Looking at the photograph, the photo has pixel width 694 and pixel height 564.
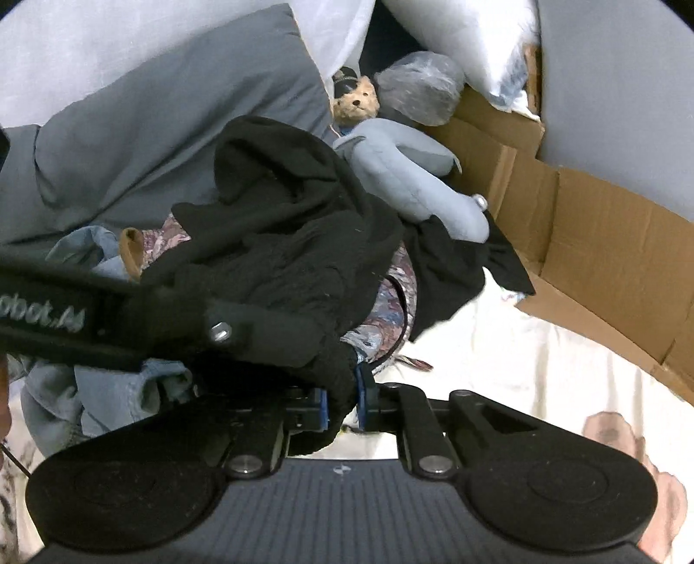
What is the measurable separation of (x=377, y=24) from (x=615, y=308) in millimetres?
730

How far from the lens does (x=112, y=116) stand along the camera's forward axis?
1.223 feet

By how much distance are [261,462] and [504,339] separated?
1.322 ft

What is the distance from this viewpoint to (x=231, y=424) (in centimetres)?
7.2

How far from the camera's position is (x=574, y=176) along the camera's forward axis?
1.398 feet

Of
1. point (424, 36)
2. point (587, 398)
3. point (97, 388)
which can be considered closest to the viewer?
point (97, 388)

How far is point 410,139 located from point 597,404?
0.53 m

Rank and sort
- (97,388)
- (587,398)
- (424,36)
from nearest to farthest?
1. (97,388)
2. (587,398)
3. (424,36)

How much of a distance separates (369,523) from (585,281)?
24.32 inches

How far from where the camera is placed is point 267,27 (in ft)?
1.34

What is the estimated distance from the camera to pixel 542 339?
0.38 meters

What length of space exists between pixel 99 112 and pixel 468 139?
713mm

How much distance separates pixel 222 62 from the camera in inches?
16.14

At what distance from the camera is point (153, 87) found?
0.39m

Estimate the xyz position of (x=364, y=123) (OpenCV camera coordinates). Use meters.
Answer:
(0.035, -0.303, 0.513)

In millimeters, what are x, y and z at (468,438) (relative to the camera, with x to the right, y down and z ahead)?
(29, 34, 66)

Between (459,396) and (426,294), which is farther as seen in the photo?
(426,294)

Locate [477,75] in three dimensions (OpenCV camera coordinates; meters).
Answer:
(0.240, -0.395, 0.445)

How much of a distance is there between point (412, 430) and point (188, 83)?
586 millimetres

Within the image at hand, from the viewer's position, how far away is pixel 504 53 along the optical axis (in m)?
0.39

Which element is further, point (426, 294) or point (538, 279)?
point (538, 279)

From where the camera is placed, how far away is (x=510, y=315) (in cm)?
41.5

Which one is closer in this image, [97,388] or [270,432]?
[270,432]
